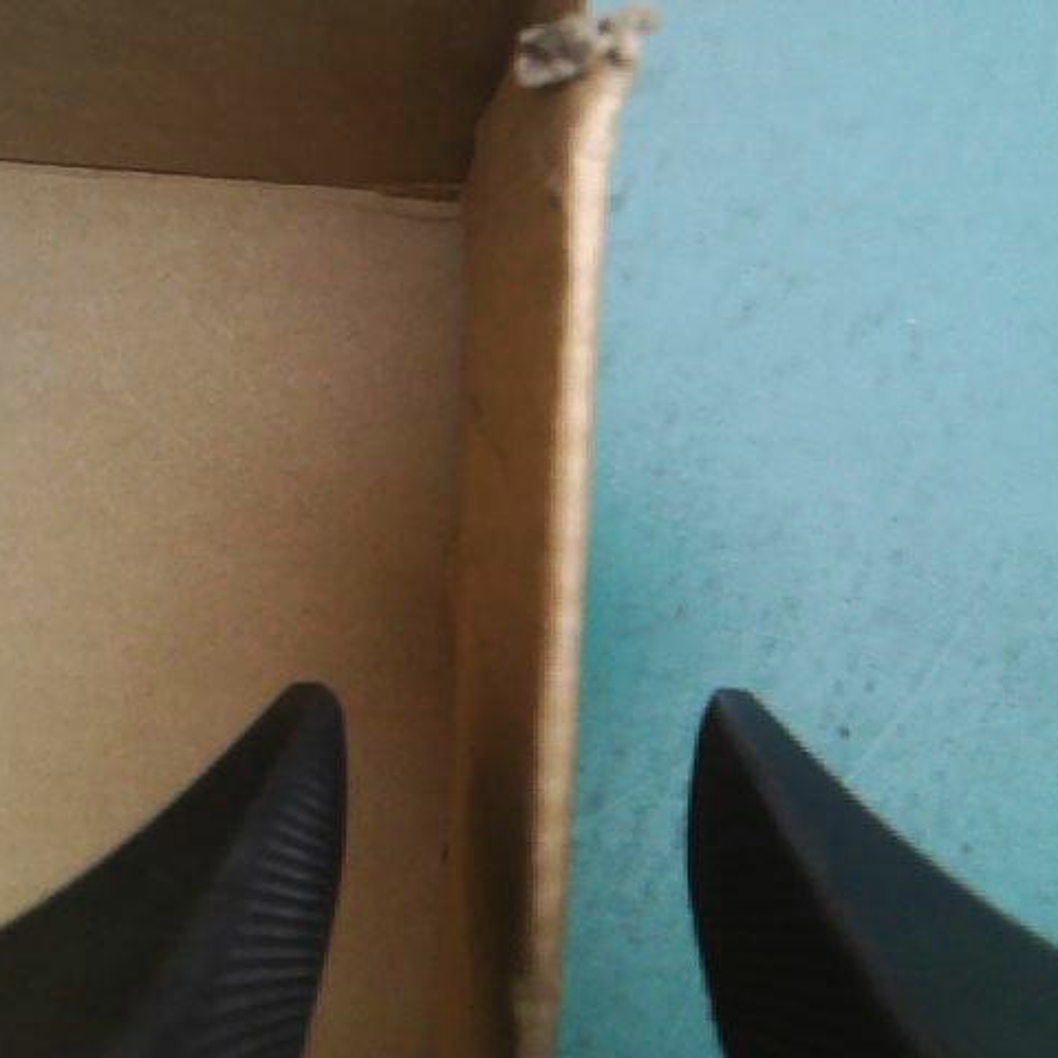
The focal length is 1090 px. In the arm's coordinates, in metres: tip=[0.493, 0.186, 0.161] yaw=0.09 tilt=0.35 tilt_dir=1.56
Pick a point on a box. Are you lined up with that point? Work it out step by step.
Box: pixel (197, 406)
Going straight down, the gripper lands at: (518, 764)
Offset right in the image ≈ -0.053 m
Offset up in the image ≈ 0.043 m
Image right, in the arm's axes = (cos(yaw), sin(yaw)) = (cos(0.09), sin(0.09)) = (0.996, 0.090)
Image up, in the arm's axes = (-sin(yaw), cos(yaw)) = (-0.090, 0.996)
Move = offset right × image right + offset up × image up = -0.053 × (0.996, 0.090) + 0.043 × (-0.090, 0.996) = (-0.057, 0.038) m
Goal = tip + move = (0.493, 0.186) + (-0.057, 0.038) = (0.436, 0.224) m
Length of the move = √((-0.057)² + 0.038²) = 0.069 m
Lined up (within 0.02 m)? 0.069 ≥ 0.02, so no
